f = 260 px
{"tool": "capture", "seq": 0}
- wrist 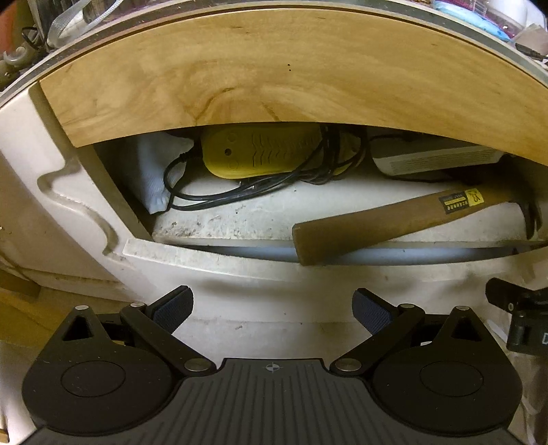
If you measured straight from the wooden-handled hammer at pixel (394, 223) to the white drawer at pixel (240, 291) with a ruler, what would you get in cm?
13.7 cm.

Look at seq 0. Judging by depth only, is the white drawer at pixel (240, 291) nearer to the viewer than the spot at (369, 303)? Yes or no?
No.

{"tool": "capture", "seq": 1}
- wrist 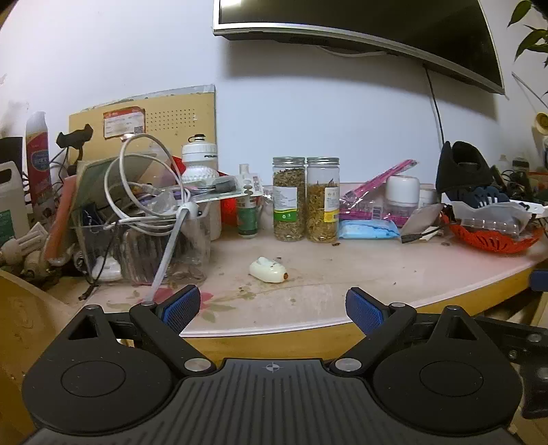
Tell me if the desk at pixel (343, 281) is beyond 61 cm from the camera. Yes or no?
No.

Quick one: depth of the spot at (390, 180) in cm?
52.9 cm.

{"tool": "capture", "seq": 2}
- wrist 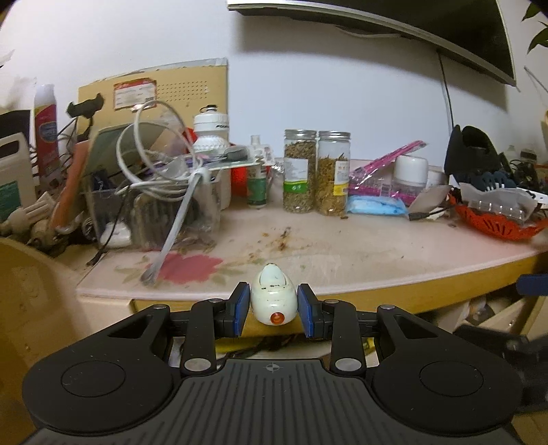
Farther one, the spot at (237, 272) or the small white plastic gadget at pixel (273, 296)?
The spot at (237, 272).

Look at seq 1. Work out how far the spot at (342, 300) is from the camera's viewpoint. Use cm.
26.9 cm.

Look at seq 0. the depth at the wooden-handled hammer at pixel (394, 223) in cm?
18.7 cm.

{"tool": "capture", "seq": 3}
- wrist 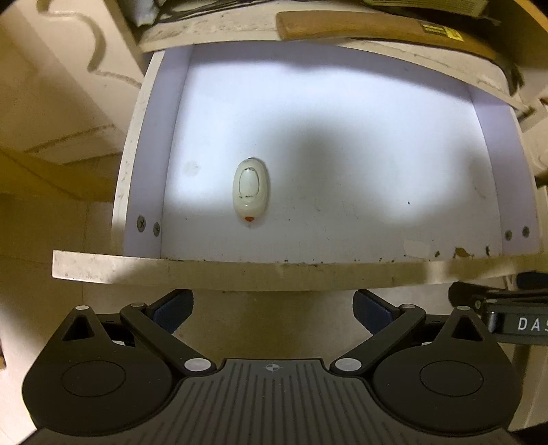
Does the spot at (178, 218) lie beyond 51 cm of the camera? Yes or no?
No.

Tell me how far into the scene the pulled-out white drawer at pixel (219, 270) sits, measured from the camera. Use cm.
12.7 cm.

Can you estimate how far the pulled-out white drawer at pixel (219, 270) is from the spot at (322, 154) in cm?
16.9 cm.

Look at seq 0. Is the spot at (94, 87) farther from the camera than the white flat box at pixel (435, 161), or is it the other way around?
The white flat box at pixel (435, 161).

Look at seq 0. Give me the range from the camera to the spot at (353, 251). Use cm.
18.8 cm.

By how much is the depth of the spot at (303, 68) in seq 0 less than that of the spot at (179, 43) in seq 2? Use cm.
39.0 cm.

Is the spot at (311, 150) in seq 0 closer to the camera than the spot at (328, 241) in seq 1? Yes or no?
Yes.

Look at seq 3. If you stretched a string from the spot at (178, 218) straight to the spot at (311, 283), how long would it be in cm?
15.3 cm.

